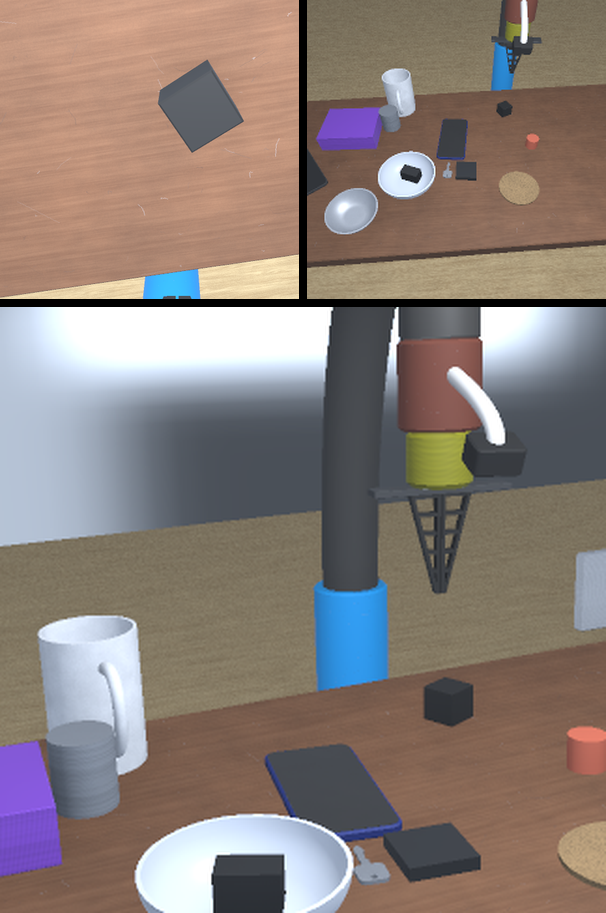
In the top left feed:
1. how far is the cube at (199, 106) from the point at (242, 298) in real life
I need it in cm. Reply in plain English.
As the crow flies, the point at (242, 298) to the cube at (199, 106) is 105.2 centimeters.
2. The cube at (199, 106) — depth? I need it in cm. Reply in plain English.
From the viewpoint of this photo, the cube at (199, 106) is 19.7 centimeters away.
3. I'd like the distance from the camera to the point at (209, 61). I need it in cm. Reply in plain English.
The camera is separated from the point at (209, 61) by 22.0 centimeters.
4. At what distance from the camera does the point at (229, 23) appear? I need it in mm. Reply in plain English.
Relative to the camera, the point at (229, 23) sits at a depth of 212 millimeters.
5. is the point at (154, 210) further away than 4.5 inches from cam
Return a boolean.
True
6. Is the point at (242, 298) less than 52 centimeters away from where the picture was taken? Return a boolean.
False
